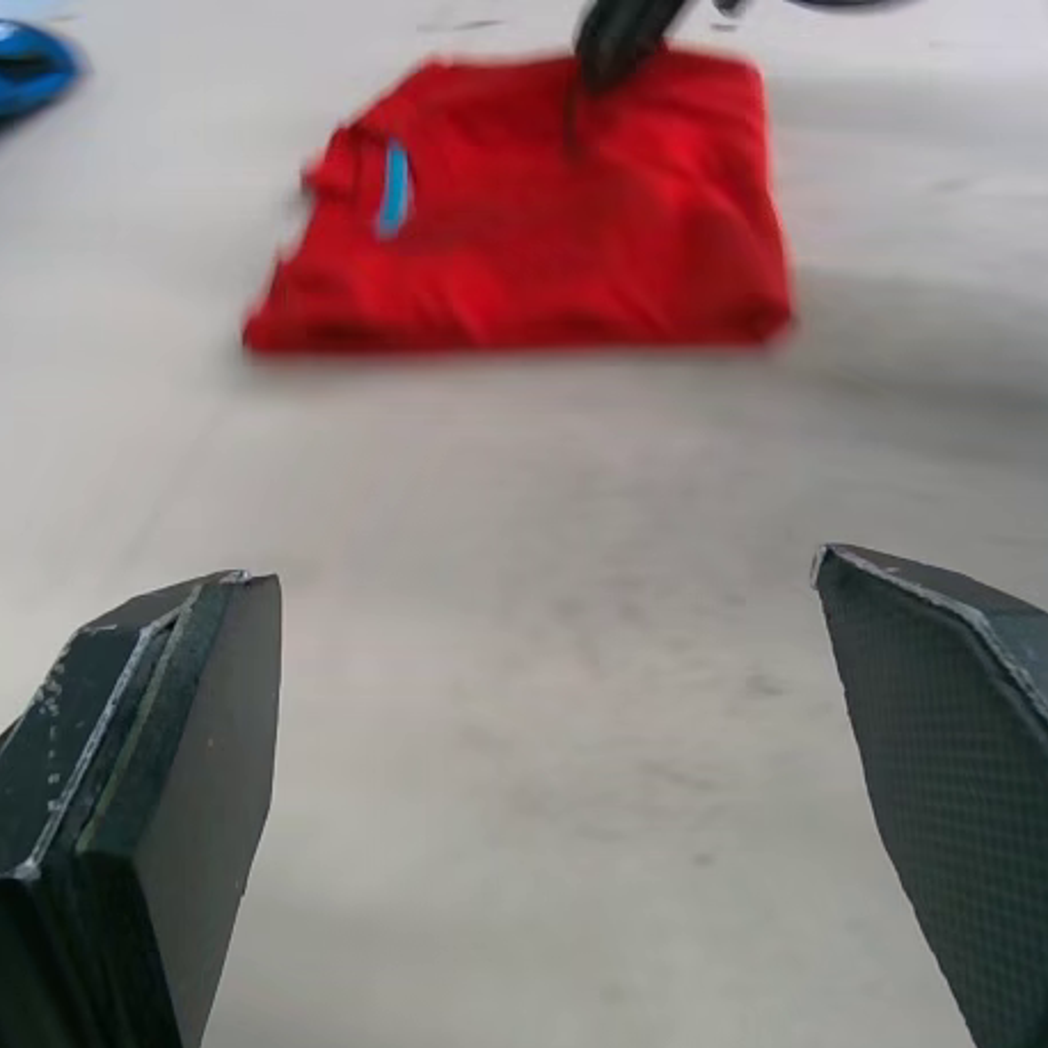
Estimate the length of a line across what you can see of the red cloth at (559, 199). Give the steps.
Actual span ≈ 20.3 cm
Endpoints: (316, 204), (769, 196)
Span in the image = √((769 - 316)² + (204 - 196)²) = 453 px
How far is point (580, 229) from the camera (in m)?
0.380
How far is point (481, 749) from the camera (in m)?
0.237
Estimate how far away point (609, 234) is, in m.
0.373
